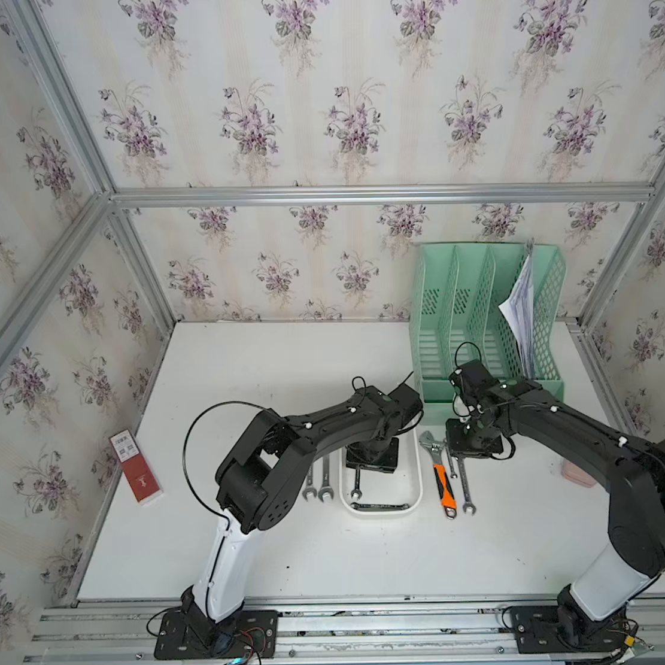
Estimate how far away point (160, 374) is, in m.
1.122
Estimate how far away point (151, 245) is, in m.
1.082
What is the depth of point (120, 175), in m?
0.938
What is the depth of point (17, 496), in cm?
73.5
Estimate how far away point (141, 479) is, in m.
0.915
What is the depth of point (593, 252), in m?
1.103
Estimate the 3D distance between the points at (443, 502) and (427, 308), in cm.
51.2
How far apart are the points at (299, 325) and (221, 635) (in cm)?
79.5
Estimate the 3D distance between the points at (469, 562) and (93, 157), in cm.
108.8
